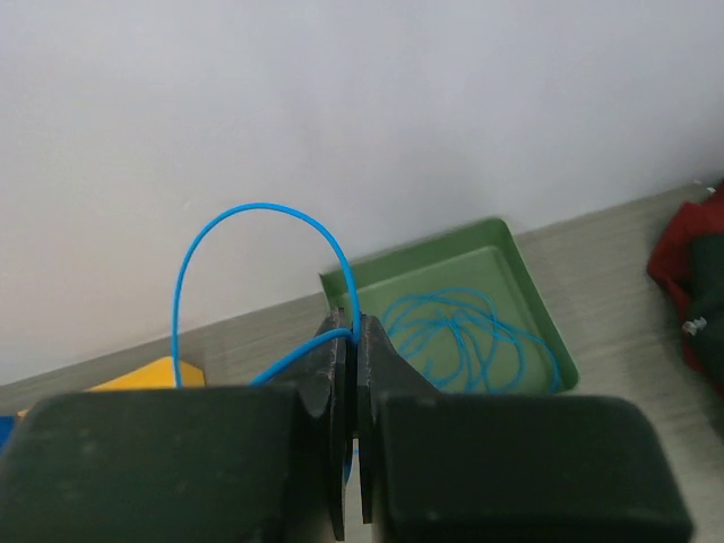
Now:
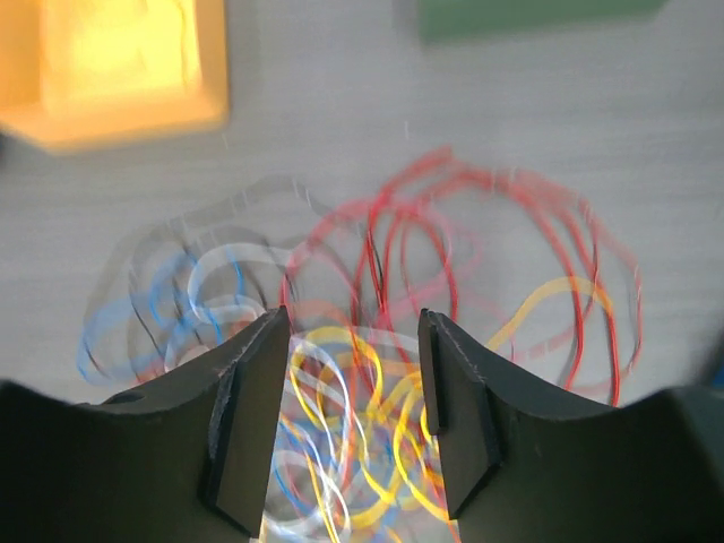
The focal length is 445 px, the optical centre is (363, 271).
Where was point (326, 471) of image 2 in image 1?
out of view
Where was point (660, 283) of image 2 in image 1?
out of view
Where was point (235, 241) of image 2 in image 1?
out of view
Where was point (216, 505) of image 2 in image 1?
on the gripper
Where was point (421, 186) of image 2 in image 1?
out of view
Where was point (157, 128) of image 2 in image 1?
out of view
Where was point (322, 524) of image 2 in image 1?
out of view
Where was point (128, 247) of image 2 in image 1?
out of view
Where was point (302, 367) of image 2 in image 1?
out of view
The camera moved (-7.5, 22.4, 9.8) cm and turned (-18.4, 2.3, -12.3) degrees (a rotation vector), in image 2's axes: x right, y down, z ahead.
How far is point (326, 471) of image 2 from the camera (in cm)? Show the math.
Same point in image 1: out of view, so can't triangulate
Depth ≈ 32.5 cm
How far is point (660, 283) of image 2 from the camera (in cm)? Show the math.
Same point in image 1: out of view, so can't triangulate
Depth ≈ 31.9 cm
